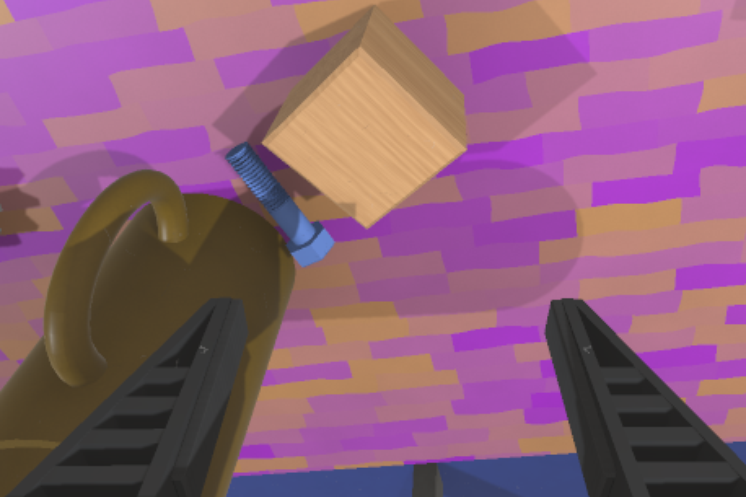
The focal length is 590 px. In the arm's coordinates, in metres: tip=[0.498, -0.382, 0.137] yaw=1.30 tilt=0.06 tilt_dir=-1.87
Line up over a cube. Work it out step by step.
Cube: at (370, 121)
Where the gripper would land: (415, 130)
Gap right in the picture ≈ -0.013 m
Gap up in the picture ≈ 0.002 m
Picture right, in the arm's axes = (cos(yaw), sin(yaw)) = (cos(1.30), sin(1.30)) = (0.267, 0.964)
Picture up, in the arm's axes = (-sin(yaw), cos(yaw)) = (-0.964, 0.267)
Move = gap right * picture right + gap up * picture up = -0.013 * (0.267, 0.964) + 0.002 * (-0.964, 0.267) = (-0.005, -0.012) m
New position = tip + move = (0.498, -0.382) + (-0.005, -0.012) = (0.493, -0.394) m
Distance to move = sqrt((-0.005)^2 + (-0.012)^2) = 0.013 m
Lined up already (within 0.02 m)? 0.013 < 0.02, so yes
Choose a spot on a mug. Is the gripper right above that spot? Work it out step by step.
Mug: at (144, 313)
Where the gripper would land: (415, 130)
Gap right in the picture ≈ -0.079 m
Gap up in the picture ≈ -0.053 m
Picture right, in the arm's axes = (cos(yaw), sin(yaw)) = (cos(1.30), sin(1.30)) = (0.267, 0.964)
Picture up, in the arm's axes = (-sin(yaw), cos(yaw)) = (-0.964, 0.267)
Move = gap right * picture right + gap up * picture up = -0.079 * (0.267, 0.964) + (-0.053) * (-0.964, 0.267) = (0.030, -0.090) m
New position = tip + move = (0.498, -0.382) + (0.030, -0.090) = (0.528, -0.472) m
Distance to move = sqrt(0.030^2 + (-0.090)^2) = 0.095 m
Lined up (within 0.02 m)? 0.095 >= 0.02, so no
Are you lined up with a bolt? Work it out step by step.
Bolt: at (282, 207)
Where the gripper would land: (415, 130)
Gap right in the picture ≈ -0.049 m
Gap up in the picture ≈ -0.049 m
Picture right, in the arm's axes = (cos(yaw), sin(yaw)) = (cos(1.30), sin(1.30)) = (0.267, 0.964)
Picture up, in the arm's axes = (-sin(yaw), cos(yaw)) = (-0.964, 0.267)
Move = gap right * picture right + gap up * picture up = -0.049 * (0.267, 0.964) + (-0.049) * (-0.964, 0.267) = (0.034, -0.060) m
New position = tip + move = (0.498, -0.382) + (0.034, -0.060) = (0.532, -0.442) m
Distance to move = sqrt(0.034^2 + (-0.060)^2) = 0.069 m
Lined up (within 0.02 m)? 0.069 >= 0.02, so no
